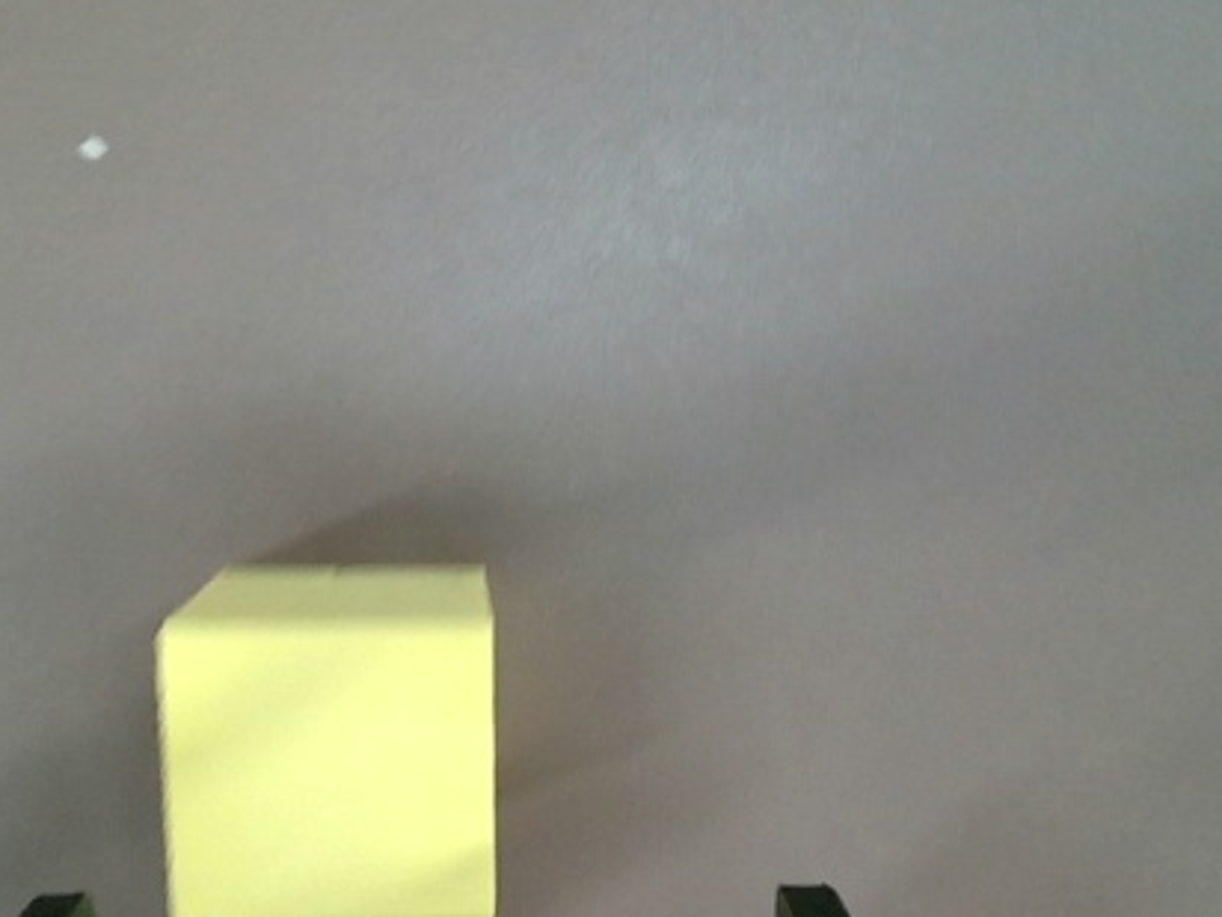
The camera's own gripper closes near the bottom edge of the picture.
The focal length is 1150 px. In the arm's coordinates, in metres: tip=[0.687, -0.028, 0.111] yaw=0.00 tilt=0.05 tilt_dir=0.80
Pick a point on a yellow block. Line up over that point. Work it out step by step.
Yellow block: pixel (324, 692)
Where the gripper would land: (446, 770)
Error right in the picture ≈ -0.024 m
Error up in the picture ≈ 0.016 m
Picture right, in the arm's axes = (cos(yaw), sin(yaw)) = (cos(0.00), sin(0.00)) = (1.000, 0.000)
Picture up, in the arm's axes = (-sin(yaw), cos(yaw)) = (0.000, 1.000)
Move = error right · picture right + error up · picture up = -0.024 · (1.000, 0.000) + 0.016 · (0.000, 1.000) = (-0.024, 0.016) m
New position = tip + move = (0.687, -0.028) + (-0.024, 0.016) = (0.663, -0.012) m
Distance to move = √((-0.024)² + 0.016²) = 0.029 m
Already lined up (within 0.02 m)? 0.029 ≥ 0.02, so no
